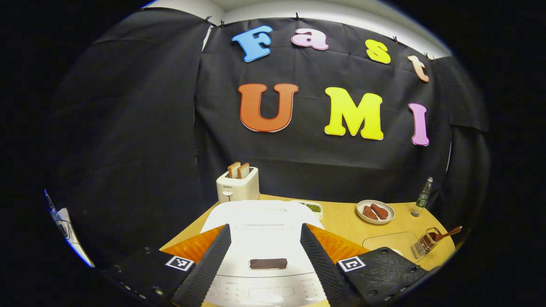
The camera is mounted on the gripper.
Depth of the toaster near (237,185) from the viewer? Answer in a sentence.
The estimated depth of the toaster near (237,185) from the camera is 501 millimetres.

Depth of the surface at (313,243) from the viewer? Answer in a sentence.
The estimated depth of the surface at (313,243) from the camera is 103 millimetres.

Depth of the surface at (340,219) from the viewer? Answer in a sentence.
The estimated depth of the surface at (340,219) from the camera is 523 millimetres.

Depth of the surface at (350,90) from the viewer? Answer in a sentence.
The estimated depth of the surface at (350,90) from the camera is 680 millimetres.

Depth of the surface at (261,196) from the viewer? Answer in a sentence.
The estimated depth of the surface at (261,196) from the camera is 721 millimetres.

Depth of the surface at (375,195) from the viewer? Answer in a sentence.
The estimated depth of the surface at (375,195) from the camera is 729 millimetres.

